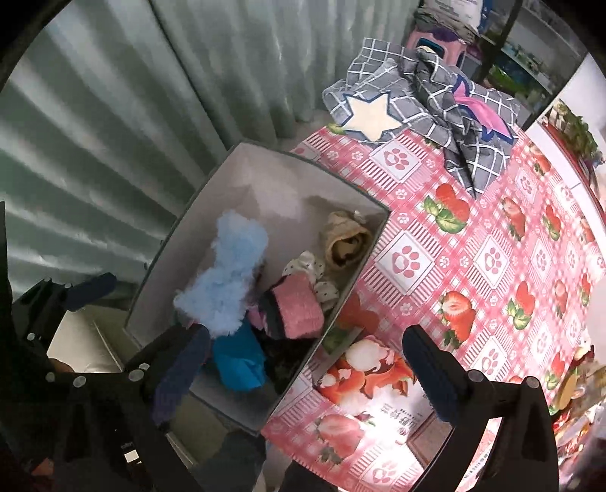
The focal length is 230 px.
Q1. Let me know the depth of the white dotted sock located at column 309, row 271.
Options: 9.6 centimeters | 15.8 centimeters | 43.2 centimeters | 26.1 centimeters
A1. 26.1 centimeters

Q2. Depth estimate for the pink rolled sock located at column 299, row 310, please.
Options: 44.5 centimeters | 5.1 centimeters | 21.7 centimeters | 10.5 centimeters
A2. 21.7 centimeters

Q3. How much is the distance from the pink strawberry tablecloth located at column 492, row 246 to the white dotted sock located at column 309, row 271?
Options: 15.7 centimeters | 33.0 centimeters
A3. 33.0 centimeters

